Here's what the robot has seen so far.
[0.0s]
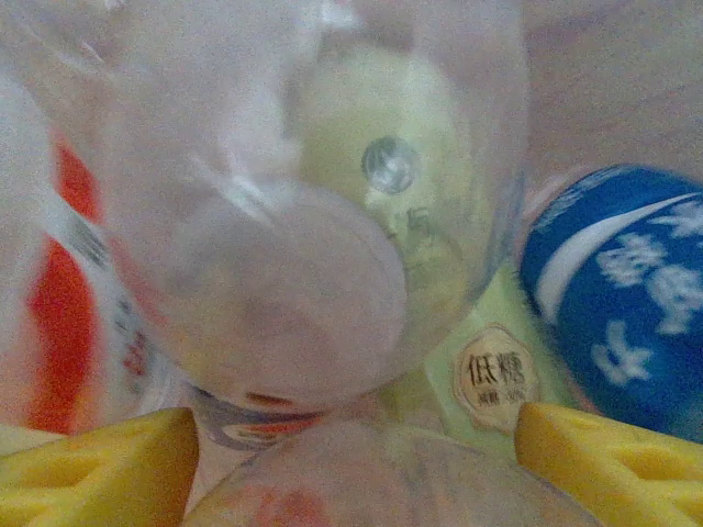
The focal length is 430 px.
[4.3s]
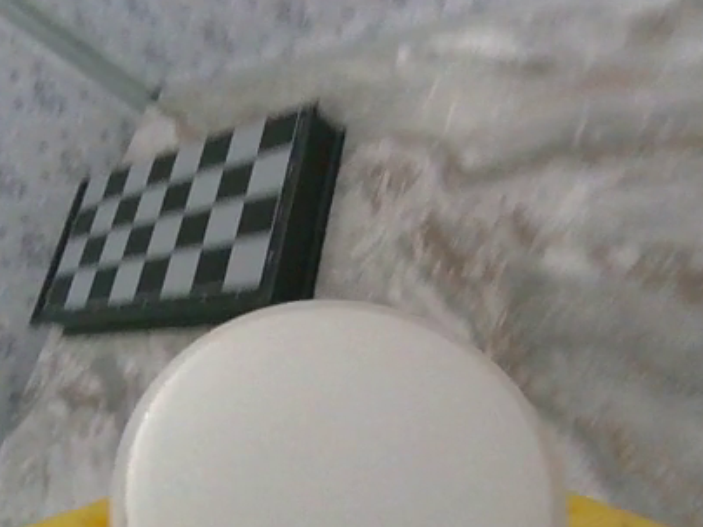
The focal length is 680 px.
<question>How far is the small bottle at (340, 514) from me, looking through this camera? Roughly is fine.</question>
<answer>It's roughly 2 inches from the lens.</answer>
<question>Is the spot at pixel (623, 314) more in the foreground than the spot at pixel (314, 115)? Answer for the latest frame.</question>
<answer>Yes.</answer>
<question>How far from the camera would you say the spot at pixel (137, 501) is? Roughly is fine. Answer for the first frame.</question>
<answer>Looks like 3 inches.</answer>
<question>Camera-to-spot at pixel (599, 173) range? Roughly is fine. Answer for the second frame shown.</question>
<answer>I'd say 17 inches.</answer>
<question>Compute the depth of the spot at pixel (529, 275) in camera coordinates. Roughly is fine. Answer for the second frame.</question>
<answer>Maybe 17 inches.</answer>
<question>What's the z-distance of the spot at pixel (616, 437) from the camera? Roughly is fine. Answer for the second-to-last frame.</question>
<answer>Around 3 inches.</answer>
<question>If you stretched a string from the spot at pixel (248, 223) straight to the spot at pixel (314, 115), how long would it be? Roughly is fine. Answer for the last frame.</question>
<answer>I get 4 inches.</answer>
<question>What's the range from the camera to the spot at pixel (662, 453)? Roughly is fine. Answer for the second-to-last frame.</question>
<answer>About 3 inches from the camera.</answer>
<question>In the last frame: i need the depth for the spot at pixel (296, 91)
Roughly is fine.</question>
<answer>Maybe 26 inches.</answer>
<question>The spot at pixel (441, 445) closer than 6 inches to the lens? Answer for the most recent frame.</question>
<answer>Yes.</answer>
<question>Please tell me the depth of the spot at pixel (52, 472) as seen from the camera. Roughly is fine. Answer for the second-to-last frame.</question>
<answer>The depth is 3 inches.</answer>
